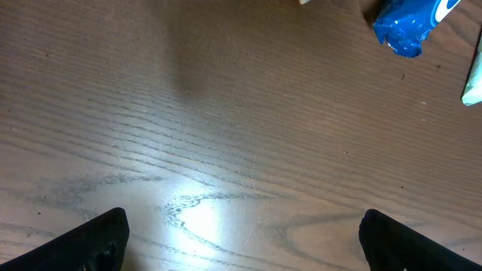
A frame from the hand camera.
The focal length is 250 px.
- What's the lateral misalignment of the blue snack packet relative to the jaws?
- Right by 12.3cm.
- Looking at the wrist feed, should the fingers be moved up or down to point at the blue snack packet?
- Up.
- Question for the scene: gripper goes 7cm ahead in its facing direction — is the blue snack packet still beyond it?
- Yes.
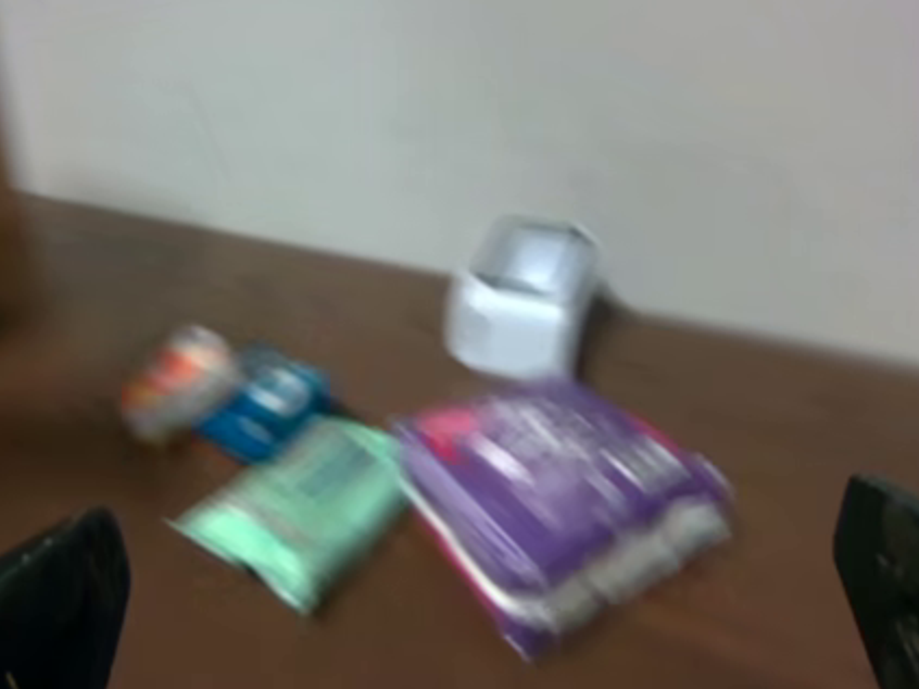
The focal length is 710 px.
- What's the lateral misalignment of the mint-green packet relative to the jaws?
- Left by 8.1cm.
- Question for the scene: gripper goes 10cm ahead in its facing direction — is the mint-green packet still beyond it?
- Yes.
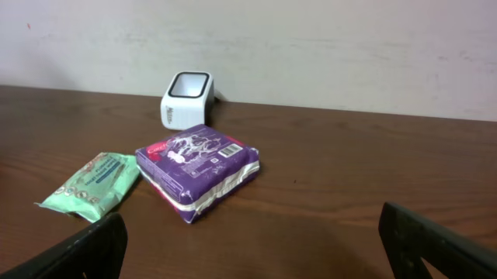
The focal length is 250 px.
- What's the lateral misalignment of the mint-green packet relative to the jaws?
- Left by 19.0cm.
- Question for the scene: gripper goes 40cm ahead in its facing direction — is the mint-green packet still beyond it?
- No.
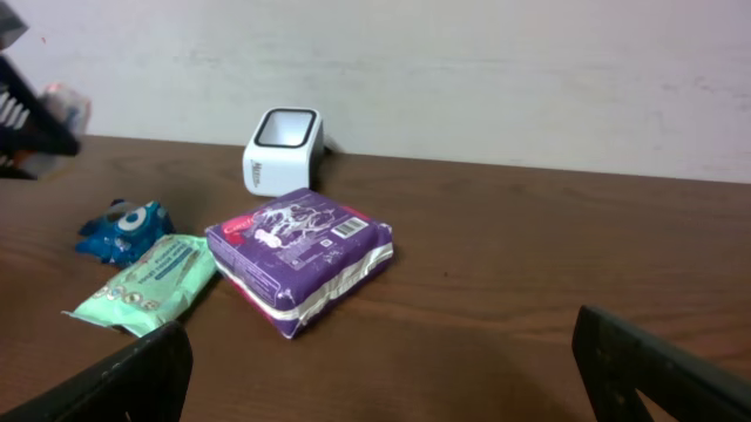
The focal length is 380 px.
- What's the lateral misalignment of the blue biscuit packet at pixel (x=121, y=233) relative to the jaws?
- Left by 22.9cm.
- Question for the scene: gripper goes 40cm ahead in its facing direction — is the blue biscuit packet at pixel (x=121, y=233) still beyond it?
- No.
